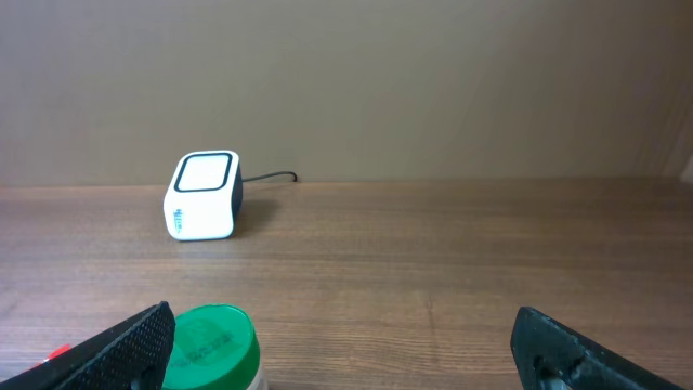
Input: Should the end effector go left or right so it's aligned with the green lid?
A) left
B) right
Output: A) left
Input: how far do I still have to push forward to be even with the green lid
A) 7 cm
B) 35 cm
C) 16 cm
Output: A) 7 cm
Input: Based on the wrist camera, what up or down move of the end effector aligns it with the green lid?
A) up by 10 cm
B) down by 10 cm
Output: B) down by 10 cm
